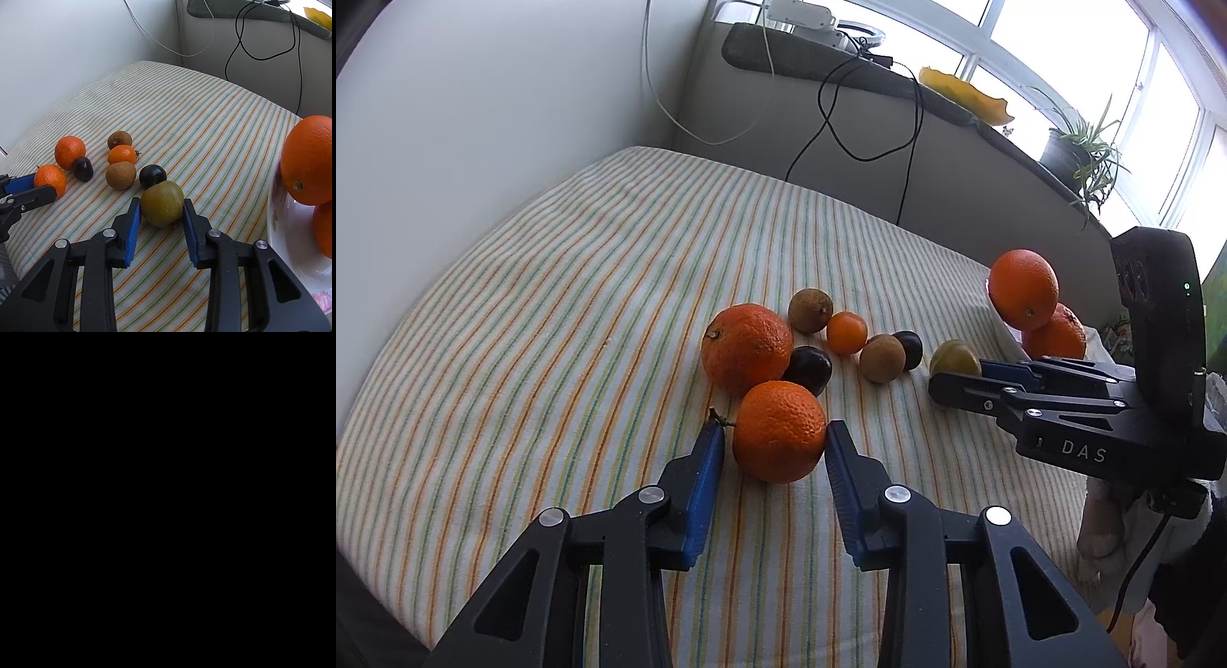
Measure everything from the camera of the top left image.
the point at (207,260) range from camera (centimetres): 6.5
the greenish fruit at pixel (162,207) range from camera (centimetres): 10.2
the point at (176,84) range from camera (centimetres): 25.0
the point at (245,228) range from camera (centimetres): 11.2
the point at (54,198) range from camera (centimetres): 12.3
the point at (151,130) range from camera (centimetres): 18.9
